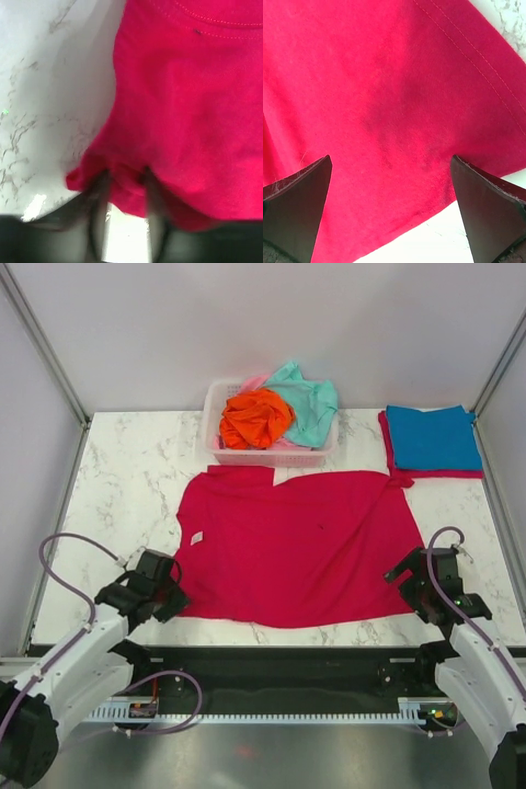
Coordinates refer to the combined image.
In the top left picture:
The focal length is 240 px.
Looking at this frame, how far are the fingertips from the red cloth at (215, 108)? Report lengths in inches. Around 3 in.
